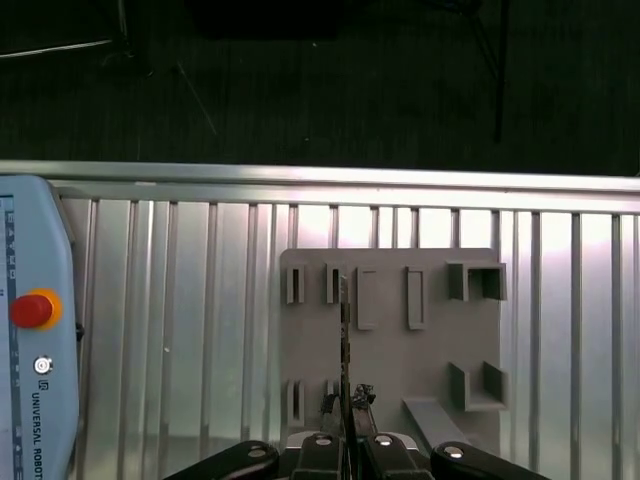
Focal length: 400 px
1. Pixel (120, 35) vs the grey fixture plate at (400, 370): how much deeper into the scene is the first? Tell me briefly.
724 mm behind.
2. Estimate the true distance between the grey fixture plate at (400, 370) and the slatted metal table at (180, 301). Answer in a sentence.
I'd say 221 mm.
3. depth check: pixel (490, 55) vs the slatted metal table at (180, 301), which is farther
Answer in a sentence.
That's pixel (490, 55).
